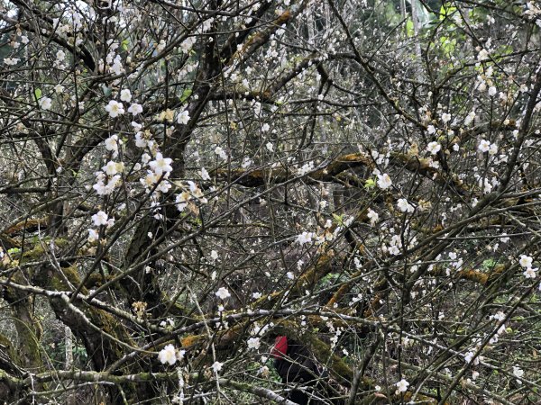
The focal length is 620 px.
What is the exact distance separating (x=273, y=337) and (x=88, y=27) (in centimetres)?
285

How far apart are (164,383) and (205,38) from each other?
2.06 metres

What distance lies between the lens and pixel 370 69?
459 centimetres

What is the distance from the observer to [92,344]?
4.28 m

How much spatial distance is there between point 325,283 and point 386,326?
6.82 m

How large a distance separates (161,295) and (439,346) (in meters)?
2.91

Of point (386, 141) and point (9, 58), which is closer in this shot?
point (9, 58)

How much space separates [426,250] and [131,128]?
6.09 ft

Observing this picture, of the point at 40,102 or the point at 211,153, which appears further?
the point at 211,153

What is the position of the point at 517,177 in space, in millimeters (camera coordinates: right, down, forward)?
(1752, -176, 4387)

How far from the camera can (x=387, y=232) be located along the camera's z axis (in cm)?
425

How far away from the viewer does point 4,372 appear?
10.9ft

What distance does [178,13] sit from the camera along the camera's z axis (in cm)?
422

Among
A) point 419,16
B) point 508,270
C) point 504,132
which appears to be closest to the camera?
point 508,270

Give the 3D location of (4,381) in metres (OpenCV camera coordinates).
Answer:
(-1.43, 0.96, 3.32)

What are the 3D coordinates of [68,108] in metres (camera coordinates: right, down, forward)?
(-1.41, -0.66, 4.33)

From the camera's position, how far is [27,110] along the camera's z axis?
3580 millimetres

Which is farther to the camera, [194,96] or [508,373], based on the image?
[194,96]

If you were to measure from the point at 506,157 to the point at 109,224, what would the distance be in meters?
2.89

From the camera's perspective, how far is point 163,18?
3.85 metres

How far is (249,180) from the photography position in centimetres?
493

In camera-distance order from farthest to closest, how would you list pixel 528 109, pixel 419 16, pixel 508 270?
pixel 419 16, pixel 508 270, pixel 528 109

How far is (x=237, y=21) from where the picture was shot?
5609mm
